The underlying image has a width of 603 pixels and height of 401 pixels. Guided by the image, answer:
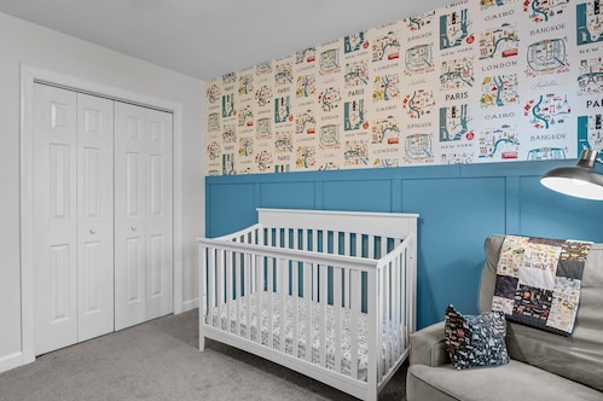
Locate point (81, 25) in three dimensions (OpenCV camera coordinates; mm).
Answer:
(-1530, -1212, 2433)

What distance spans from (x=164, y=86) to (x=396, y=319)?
2.74 m

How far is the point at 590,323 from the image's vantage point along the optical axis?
166cm

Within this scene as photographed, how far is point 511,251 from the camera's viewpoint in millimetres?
1906

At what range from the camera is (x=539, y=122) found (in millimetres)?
2154

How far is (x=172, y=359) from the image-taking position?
8.12ft

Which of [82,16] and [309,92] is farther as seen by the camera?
[309,92]

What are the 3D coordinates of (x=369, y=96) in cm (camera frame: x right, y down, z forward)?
(47, -75, 270)

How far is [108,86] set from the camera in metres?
2.82

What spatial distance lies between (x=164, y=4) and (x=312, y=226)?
71.4 inches

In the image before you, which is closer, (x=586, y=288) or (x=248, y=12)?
(x=586, y=288)

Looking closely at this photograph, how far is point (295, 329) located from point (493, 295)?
3.46 feet

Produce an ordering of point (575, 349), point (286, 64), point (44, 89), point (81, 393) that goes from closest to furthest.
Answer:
1. point (575, 349)
2. point (81, 393)
3. point (44, 89)
4. point (286, 64)

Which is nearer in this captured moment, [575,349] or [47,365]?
[575,349]

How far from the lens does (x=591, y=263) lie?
5.66 ft

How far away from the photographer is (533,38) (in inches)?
85.1

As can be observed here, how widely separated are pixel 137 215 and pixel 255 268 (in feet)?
4.42

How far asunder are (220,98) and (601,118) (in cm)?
287

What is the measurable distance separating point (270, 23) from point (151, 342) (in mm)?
2508

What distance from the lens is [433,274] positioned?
2455 millimetres

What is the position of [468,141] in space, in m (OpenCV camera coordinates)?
(1.00, -0.36, 2.34)

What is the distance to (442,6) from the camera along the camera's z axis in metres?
2.39

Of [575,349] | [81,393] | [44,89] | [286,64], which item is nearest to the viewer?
[575,349]
